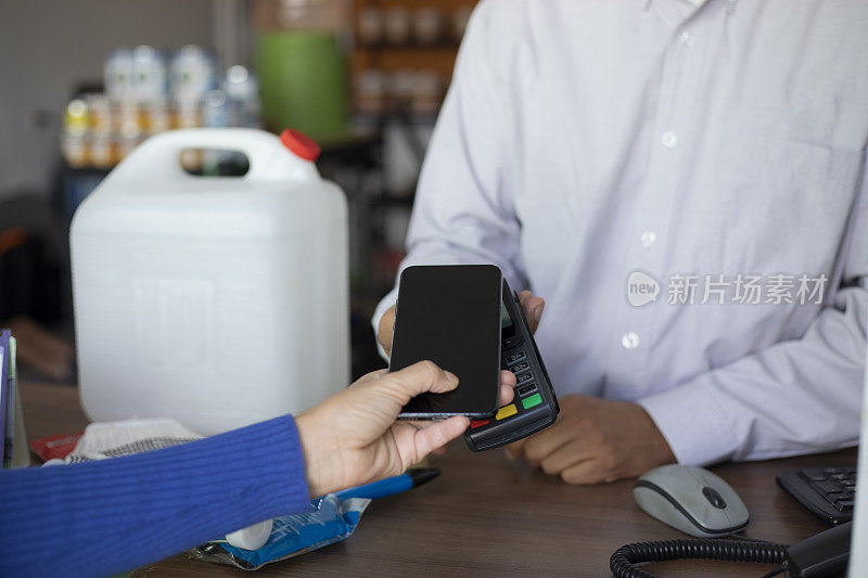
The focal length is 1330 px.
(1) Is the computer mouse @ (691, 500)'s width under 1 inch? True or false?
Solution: False
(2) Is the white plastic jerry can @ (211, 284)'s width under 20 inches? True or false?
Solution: True
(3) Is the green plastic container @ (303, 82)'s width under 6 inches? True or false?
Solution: False
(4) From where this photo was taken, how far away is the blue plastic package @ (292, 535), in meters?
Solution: 1.004 meters
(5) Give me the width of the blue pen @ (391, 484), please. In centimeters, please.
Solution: 1.4 centimeters
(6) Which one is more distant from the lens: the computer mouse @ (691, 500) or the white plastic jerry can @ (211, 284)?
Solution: The white plastic jerry can
